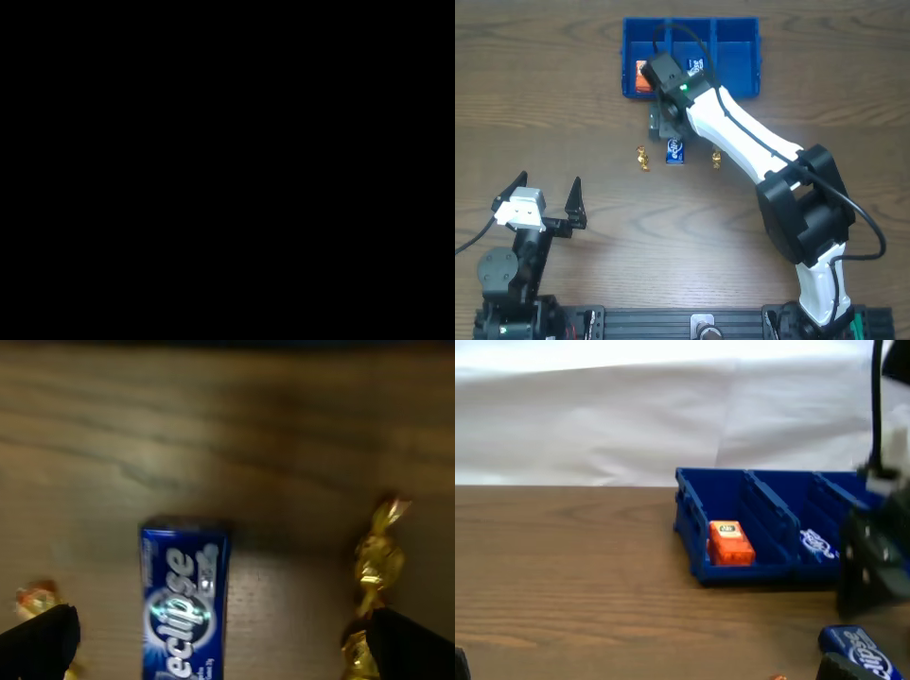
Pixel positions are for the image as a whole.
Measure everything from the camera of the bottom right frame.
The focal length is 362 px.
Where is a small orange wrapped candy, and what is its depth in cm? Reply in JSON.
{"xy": [729, 544], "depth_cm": 39.5}
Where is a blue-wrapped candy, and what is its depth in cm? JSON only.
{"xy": [817, 544], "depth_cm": 43.6}
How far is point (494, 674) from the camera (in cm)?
29.1
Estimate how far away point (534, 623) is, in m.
0.34
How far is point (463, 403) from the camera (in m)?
0.54
